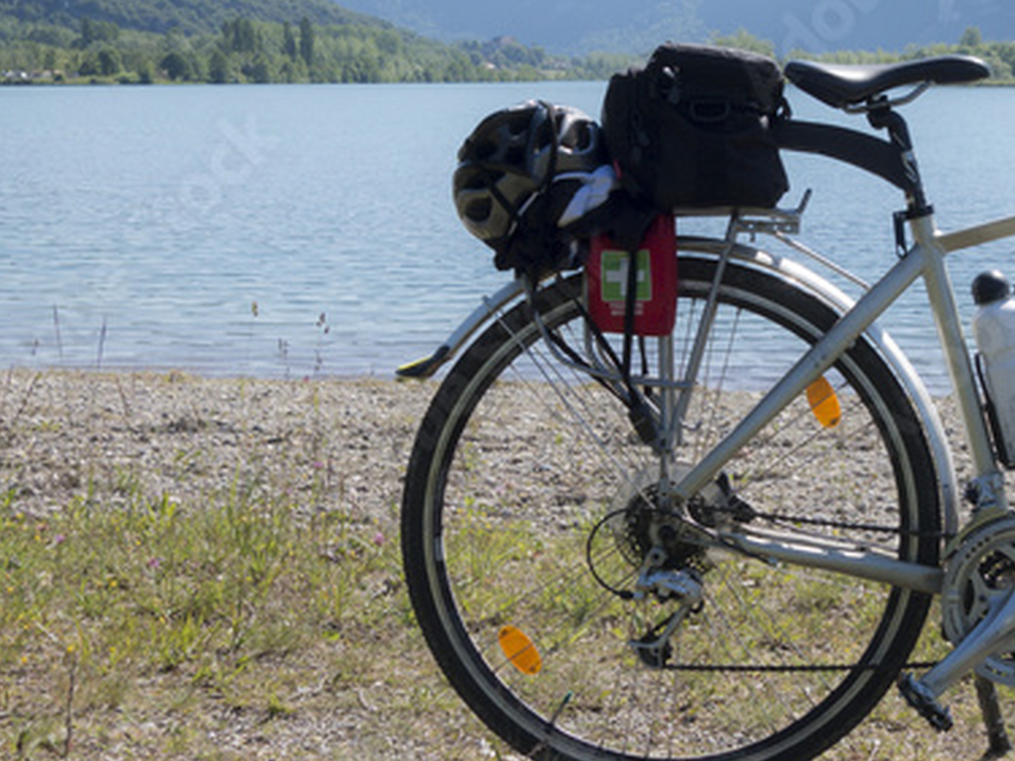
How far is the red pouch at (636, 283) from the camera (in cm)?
345.3
